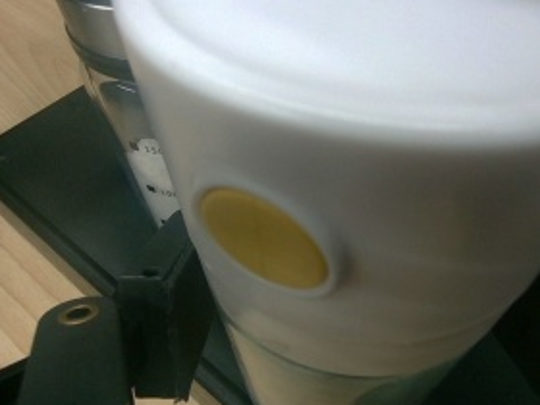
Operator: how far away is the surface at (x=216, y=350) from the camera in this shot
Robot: It's 12.6 centimeters away.
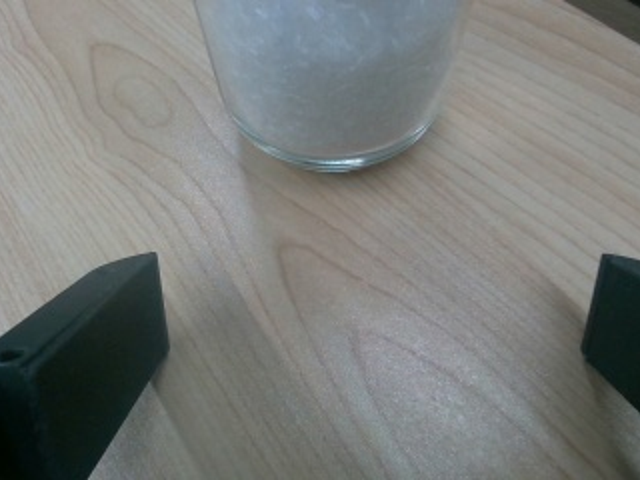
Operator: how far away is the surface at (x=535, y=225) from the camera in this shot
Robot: It's 9.8 centimeters away.
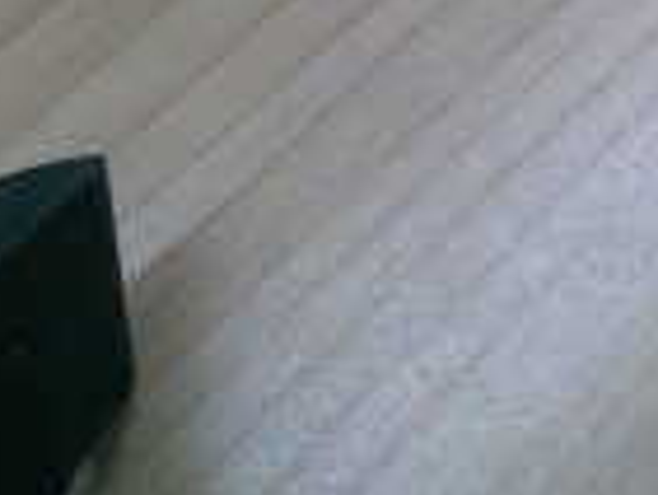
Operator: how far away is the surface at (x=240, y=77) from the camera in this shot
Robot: It's 8.2 centimeters away.
